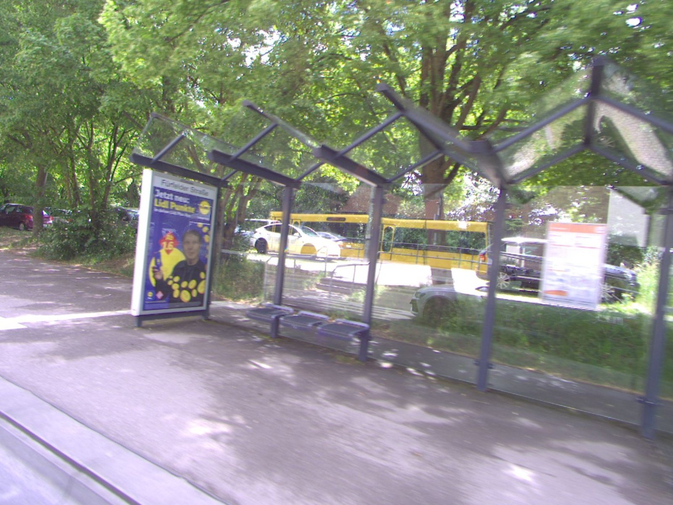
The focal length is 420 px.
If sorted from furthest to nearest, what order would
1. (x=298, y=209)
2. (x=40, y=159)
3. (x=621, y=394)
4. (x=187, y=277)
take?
1. (x=298, y=209)
2. (x=40, y=159)
3. (x=187, y=277)
4. (x=621, y=394)

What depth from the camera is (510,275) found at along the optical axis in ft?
42.7

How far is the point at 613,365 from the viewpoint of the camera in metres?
6.46

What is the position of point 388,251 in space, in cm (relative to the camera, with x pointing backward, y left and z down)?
(-2863, -351, -8)

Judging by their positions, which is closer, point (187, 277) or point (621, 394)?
point (621, 394)

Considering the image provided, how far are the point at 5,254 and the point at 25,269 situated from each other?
190 inches

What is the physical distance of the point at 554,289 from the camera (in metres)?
4.43

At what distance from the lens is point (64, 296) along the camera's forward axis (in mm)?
7780

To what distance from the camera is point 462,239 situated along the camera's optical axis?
27.4 meters

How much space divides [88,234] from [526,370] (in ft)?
46.6

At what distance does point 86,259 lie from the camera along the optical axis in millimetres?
14152

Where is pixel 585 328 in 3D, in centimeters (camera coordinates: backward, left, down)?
(-798, -471, 138)

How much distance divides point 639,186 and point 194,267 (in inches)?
275

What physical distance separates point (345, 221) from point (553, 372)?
1028 inches

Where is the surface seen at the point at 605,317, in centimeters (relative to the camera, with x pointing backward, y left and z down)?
(-829, -527, 123)

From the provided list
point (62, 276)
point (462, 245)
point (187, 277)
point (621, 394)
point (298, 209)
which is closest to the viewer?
point (621, 394)

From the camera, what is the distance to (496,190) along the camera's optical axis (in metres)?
4.55

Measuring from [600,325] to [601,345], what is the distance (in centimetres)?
39

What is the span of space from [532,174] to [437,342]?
3506mm

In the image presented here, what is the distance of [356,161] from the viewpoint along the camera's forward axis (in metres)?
4.57

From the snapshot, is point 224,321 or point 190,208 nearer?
point 190,208

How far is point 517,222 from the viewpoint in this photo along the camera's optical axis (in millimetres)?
23868

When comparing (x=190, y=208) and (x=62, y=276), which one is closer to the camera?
(x=190, y=208)
